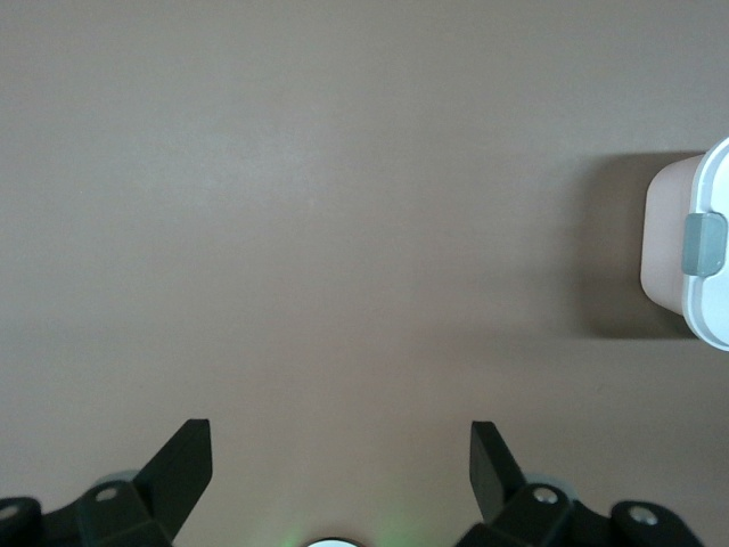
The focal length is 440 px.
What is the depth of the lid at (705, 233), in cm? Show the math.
Actual span ≈ 19.6 cm
Edges: (705, 155), (705, 341)
Span in the image = 341 − 155 = 186 px
Depth = focal length × actual span ÷ span in the image = 440 × 19.6 ÷ 186 = 46.4 cm
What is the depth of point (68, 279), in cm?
64.4
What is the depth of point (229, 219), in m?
0.62
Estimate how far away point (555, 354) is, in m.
0.64
